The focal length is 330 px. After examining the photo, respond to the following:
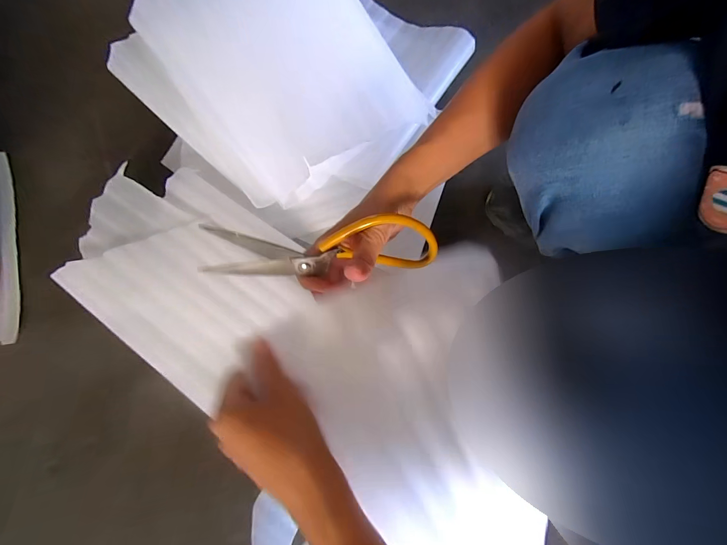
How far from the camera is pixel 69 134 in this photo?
0.655 metres

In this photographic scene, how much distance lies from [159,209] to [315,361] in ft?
1.352

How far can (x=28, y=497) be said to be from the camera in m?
0.510

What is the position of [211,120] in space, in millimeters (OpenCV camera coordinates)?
(-242, -242, 521)

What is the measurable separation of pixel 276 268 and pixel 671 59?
0.286 meters

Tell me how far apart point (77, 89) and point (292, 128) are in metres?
0.487

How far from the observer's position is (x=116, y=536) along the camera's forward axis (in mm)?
495

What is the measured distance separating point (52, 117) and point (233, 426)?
0.819 metres

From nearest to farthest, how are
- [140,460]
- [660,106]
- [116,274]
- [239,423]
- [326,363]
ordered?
[660,106] → [239,423] → [326,363] → [116,274] → [140,460]

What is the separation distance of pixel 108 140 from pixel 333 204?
47.3 cm

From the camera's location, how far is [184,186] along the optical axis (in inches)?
20.76

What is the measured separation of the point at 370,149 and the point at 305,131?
0.115m

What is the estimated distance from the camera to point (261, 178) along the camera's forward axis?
0.555m

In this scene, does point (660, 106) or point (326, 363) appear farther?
point (326, 363)

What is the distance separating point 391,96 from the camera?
57.8 cm

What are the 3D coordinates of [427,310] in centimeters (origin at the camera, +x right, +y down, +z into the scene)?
(5.3, 3.2, 27.2)

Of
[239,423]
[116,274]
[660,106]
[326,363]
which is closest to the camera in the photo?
[660,106]

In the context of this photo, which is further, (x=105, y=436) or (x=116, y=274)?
(x=105, y=436)

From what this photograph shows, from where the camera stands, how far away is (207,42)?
505mm

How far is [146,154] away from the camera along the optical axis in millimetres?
596

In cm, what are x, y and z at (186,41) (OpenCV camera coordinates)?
(-26.8, -35.0, 49.6)

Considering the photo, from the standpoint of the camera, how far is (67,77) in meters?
0.674

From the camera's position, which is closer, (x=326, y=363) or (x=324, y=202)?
(x=326, y=363)
